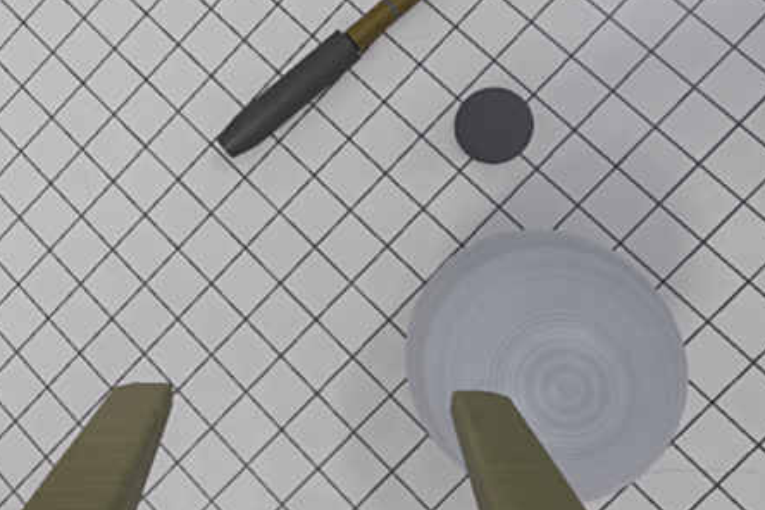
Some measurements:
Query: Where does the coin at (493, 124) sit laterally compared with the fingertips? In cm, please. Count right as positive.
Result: +4.2
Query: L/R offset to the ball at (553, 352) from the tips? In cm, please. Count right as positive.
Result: +3.8
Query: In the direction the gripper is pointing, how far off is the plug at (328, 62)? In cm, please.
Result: 8.4
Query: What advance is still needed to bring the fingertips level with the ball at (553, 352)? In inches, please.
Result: 0.7
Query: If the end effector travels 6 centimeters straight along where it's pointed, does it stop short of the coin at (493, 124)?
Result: Yes.
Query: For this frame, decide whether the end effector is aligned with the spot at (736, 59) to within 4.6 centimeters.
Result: No.
